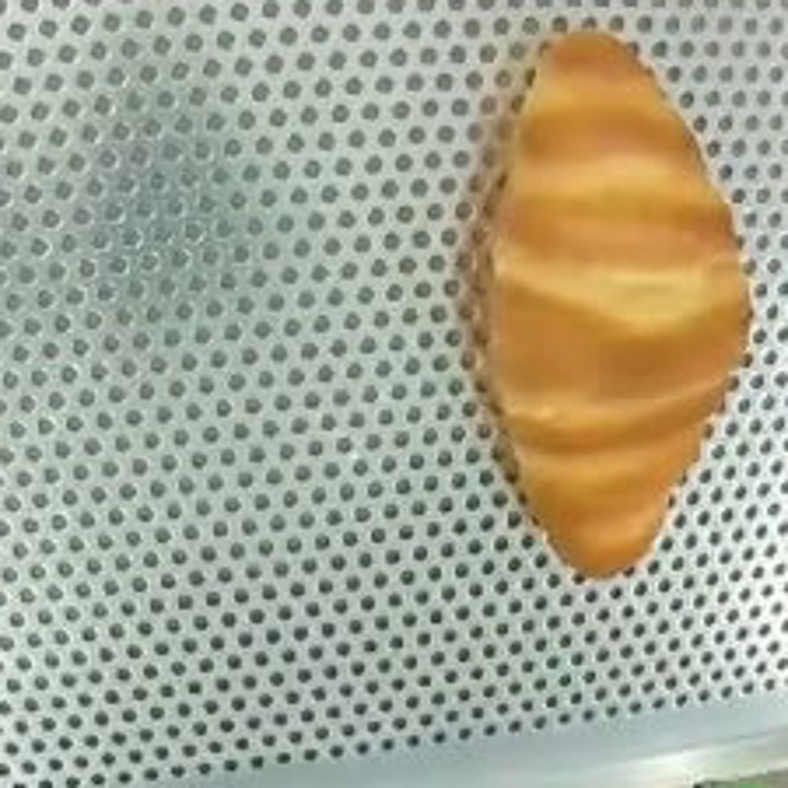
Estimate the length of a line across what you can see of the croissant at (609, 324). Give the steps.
Actual size ≈ 14.5 cm
Opposite edges: (609, 33), (609, 576)
Apparent size = 576 − 33 = 543 px
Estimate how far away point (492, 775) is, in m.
0.394
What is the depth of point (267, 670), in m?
0.371
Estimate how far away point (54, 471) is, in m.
0.348
